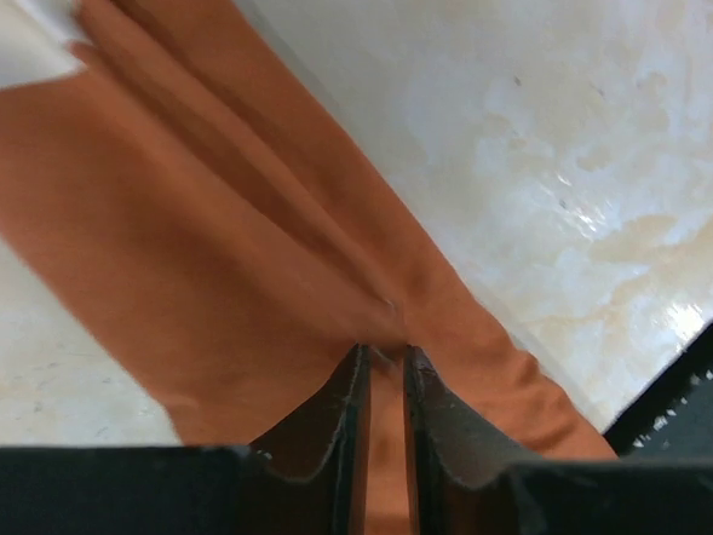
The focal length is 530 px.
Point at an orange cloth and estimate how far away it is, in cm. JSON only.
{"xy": [165, 174], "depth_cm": 14.5}
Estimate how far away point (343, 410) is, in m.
0.10
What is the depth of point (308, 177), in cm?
14.9
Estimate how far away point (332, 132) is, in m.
0.15
